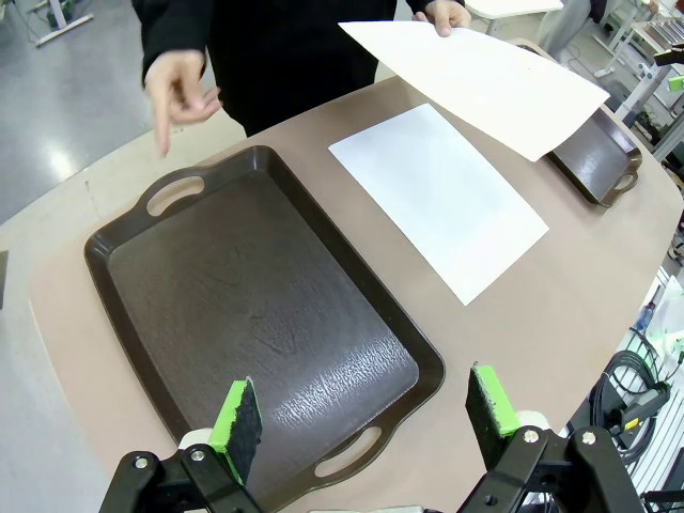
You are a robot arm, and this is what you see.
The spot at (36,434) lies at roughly 995 mm from the camera.
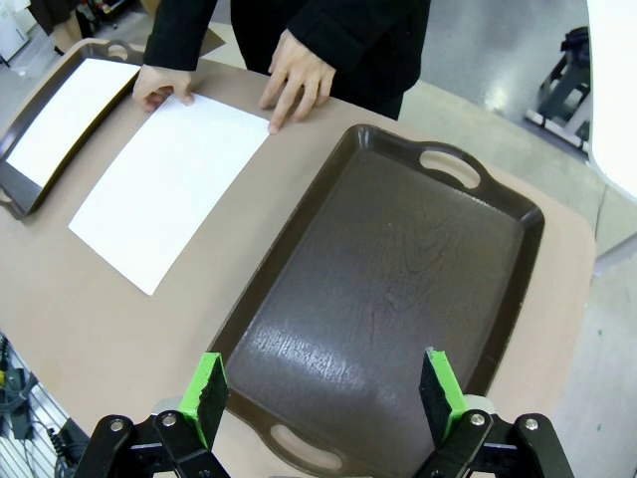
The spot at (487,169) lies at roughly 435 mm from the camera.
